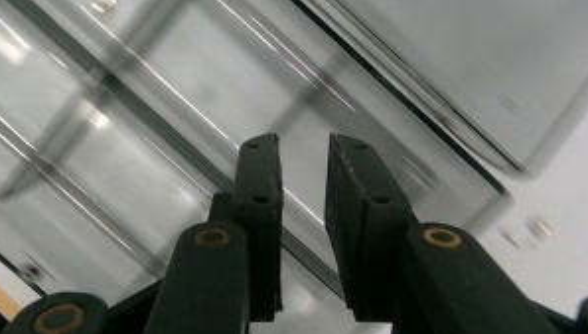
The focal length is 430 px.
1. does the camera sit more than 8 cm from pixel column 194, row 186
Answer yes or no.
Yes
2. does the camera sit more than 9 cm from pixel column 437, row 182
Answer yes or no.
Yes
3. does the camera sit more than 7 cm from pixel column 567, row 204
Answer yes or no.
Yes
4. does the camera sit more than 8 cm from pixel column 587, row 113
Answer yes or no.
Yes
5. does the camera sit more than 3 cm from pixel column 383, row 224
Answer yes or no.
Yes
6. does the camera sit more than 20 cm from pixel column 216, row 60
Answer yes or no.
No
